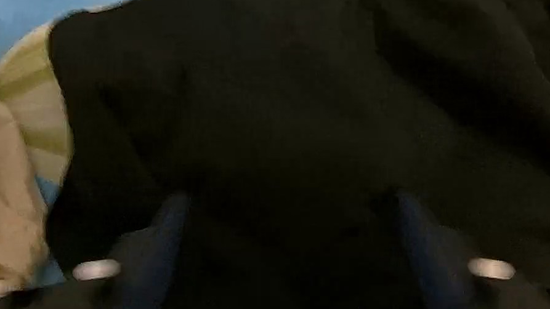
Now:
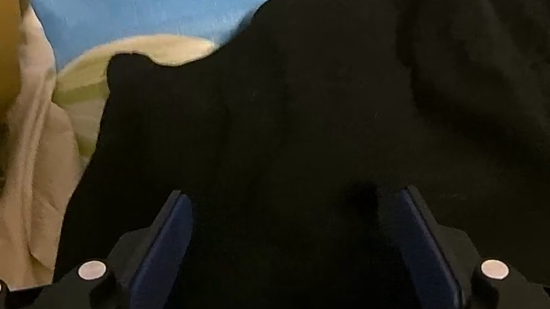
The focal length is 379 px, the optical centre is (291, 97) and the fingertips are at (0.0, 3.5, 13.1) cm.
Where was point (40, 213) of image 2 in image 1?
out of view
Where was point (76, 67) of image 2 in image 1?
[13, 58]
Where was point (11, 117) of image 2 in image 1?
out of view
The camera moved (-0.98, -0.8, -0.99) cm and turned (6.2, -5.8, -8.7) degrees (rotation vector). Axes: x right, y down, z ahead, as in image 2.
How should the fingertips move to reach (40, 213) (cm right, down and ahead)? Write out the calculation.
Same point in image 1: out of view, so can't triangulate
Depth ≈ 13.6 cm
Right of the camera ≈ -11.1 cm
Down from the camera ≈ 5.2 cm
Offset = (right, down, depth) − fingertips = (-11.1, 5.2, 13.6) − (0.0, 3.5, 13.1) = (-11.1, 1.7, 0.5) cm
Between the fingers? no
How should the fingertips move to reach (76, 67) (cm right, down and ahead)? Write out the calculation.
Same point in image 1: (13, 58)
Lens distortion: too large to triangulate
Depth ≈ 21.6 cm
Right of the camera ≈ -13.9 cm
Down from the camera ≈ -1.9 cm
Offset = (right, down, depth) − fingertips = (-13.9, -1.9, 21.6) − (0.0, 3.5, 13.1) = (-13.9, -5.4, 8.5) cm
Between the fingers? no
